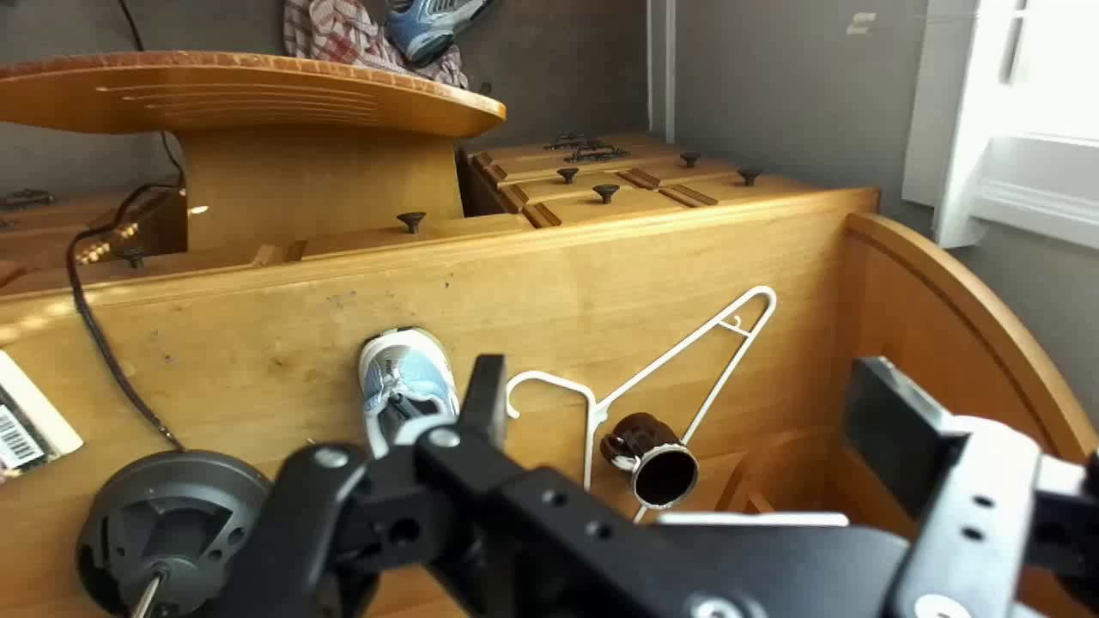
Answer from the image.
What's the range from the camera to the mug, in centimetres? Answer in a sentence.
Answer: The distance between the camera and the mug comes out to 64.4 cm.
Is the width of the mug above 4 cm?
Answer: Yep
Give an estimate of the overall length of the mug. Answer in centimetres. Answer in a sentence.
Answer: The true length of the mug, not its pixel size, is 10.1 cm.
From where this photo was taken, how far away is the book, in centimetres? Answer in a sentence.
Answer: Along the camera's viewing axis, the book is 53.2 cm out.
